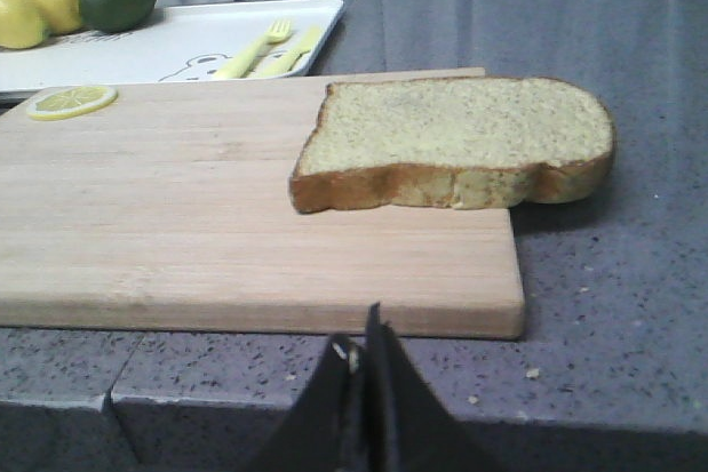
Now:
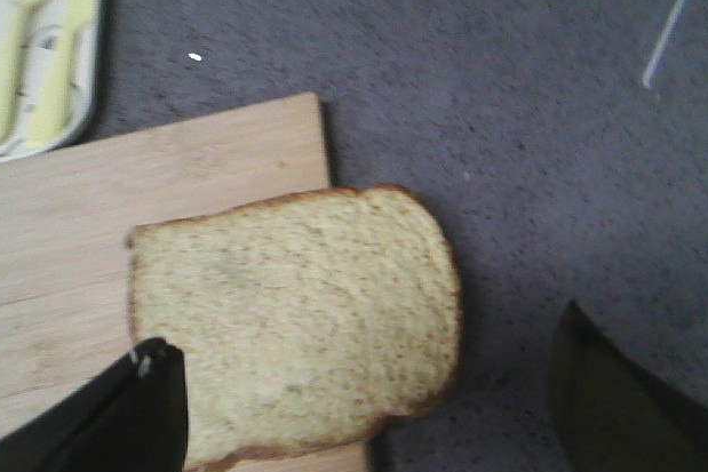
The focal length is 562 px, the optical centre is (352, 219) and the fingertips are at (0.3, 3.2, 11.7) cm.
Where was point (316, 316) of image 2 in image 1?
[478, 119]
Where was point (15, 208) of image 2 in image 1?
[235, 94]
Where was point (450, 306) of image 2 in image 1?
[603, 127]
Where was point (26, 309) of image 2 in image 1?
[226, 130]
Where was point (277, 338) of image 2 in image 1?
[442, 126]
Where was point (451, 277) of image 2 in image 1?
[604, 116]
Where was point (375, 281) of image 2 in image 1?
[533, 111]
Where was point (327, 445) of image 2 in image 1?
[480, 169]
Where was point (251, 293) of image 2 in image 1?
[423, 108]
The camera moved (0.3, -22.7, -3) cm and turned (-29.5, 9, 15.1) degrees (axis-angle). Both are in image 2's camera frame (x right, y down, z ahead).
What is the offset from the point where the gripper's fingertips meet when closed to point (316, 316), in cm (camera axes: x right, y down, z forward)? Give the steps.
Same point in image 1: (478, 119)
Lens distortion: small
Without the rotation = (478, 119) rotated by (29.5, -9, -15.1) degrees = (326, -265)
Disparity in y = -265 - 316 = -581 px
Pixels from centre = -265 - 219 = -484 px
Depth = (focal length * move down - pixels from centre * move ahead) / disparity = (562 * (-22.7) - (-484) * (-3)) / (-581) = (-12757.4 - 1452) / (-581) = -14209.4 / (-581) = 24.5 cm
Right of the camera = (x - centre x) * depth / focal length = (316 - 352) * 24.5 / 562 = -1.6 cm
Down from the camera = (y - centre y) * depth / focal length = (316 - 219) * 24.5 / 562 = 4.2 cm
Offset = (right, down, depth) - fingertips = (-1.6, 4.2, 24.5) - (0.3, 3.2, 11.7) = (-1.9, 1.0, 12.8) cm
Between the fingers? no
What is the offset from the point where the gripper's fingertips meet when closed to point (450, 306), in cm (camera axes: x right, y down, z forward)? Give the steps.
Same point in image 1: (603, 127)
Lens distortion: small
Without the rotation = (603, 127) rotated by (29.5, -9, -15.1) degrees = (475, -285)
Disparity in y = -285 - 306 = -591 px
Pixels from centre = -285 - 219 = -504 px
Depth = (focal length * move down - pixels from centre * move ahead) / disparity = (562 * (-22.7) - (-504) * (-3)) / (-591) = (-12757.4 - 1512) / (-591) = -14269.4 / (-591) = 24.1 cm
Right of the camera = (x - centre x) * depth / focal length = (450 - 352) * 24.1 / 562 = 4.2 cm
Down from the camera = (y - centre y) * depth / focal length = (306 - 219) * 24.1 / 562 = 3.7 cm
Offset = (right, down, depth) - fingertips = (4.2, 3.7, 24.1) - (0.3, 3.2, 11.7) = (3.9, 0.5, 12.4) cm
Between the fingers? no
